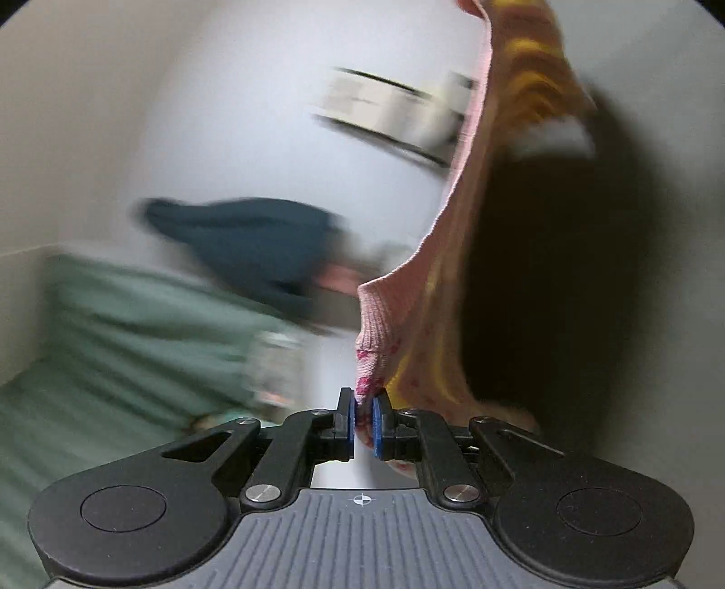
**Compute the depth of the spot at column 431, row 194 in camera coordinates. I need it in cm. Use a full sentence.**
The picture puts the spot at column 431, row 194 at a depth of 187 cm.

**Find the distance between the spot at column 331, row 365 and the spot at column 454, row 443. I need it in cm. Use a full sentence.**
Going straight from the spot at column 331, row 365 to the spot at column 454, row 443 covers 132 cm.

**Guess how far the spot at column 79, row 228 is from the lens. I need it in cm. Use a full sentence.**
The z-distance from the camera to the spot at column 79, row 228 is 131 cm.

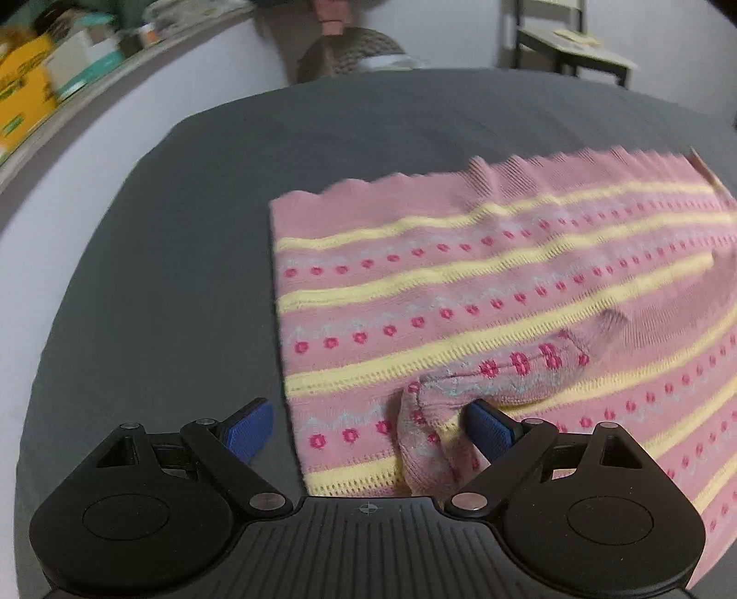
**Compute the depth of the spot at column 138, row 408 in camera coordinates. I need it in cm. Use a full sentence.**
The picture puts the spot at column 138, row 408 at a depth of 18 cm.

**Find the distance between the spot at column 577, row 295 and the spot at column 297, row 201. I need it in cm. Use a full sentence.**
Going straight from the spot at column 577, row 295 to the spot at column 297, row 201 covers 22 cm.

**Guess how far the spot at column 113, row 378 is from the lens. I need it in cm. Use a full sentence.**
The z-distance from the camera to the spot at column 113, row 378 is 20 cm.

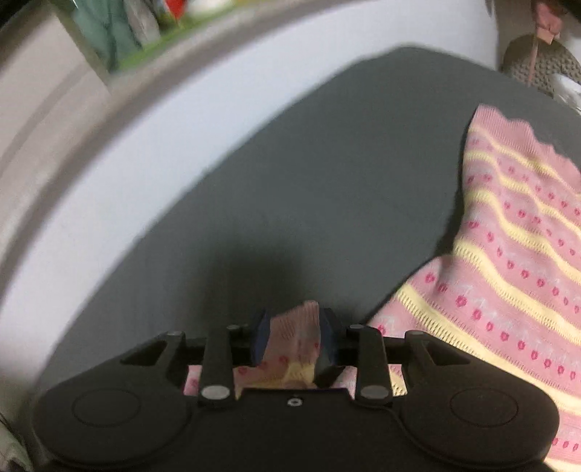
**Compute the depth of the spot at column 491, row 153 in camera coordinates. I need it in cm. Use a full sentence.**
The picture puts the spot at column 491, row 153 at a depth of 20 cm.

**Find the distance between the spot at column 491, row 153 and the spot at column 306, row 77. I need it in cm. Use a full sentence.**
Going straight from the spot at column 491, row 153 to the spot at column 306, row 77 covers 25 cm.

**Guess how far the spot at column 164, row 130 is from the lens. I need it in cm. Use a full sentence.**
The z-distance from the camera to the spot at column 164, row 130 is 23 cm.

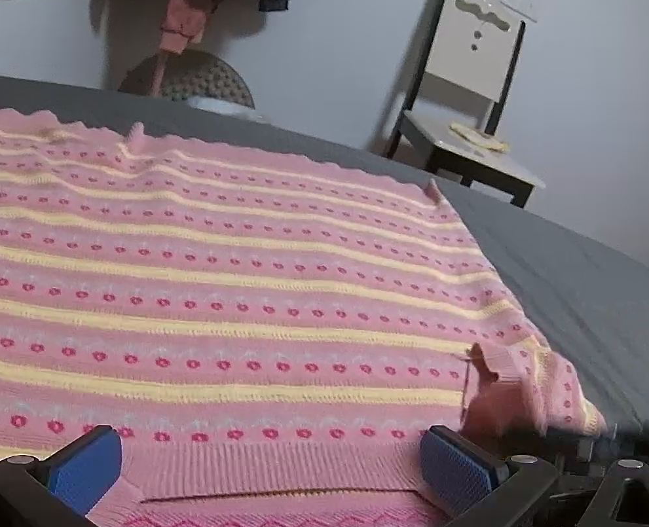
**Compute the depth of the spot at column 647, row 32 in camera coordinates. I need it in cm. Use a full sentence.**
The picture puts the spot at column 647, row 32 at a depth of 164 cm.

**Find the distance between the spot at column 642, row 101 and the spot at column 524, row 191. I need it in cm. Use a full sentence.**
Going straight from the spot at column 642, row 101 to the spot at column 524, row 191 covers 105 cm.

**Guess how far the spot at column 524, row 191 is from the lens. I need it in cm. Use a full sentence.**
The z-distance from the camera to the spot at column 524, row 191 is 144 cm.

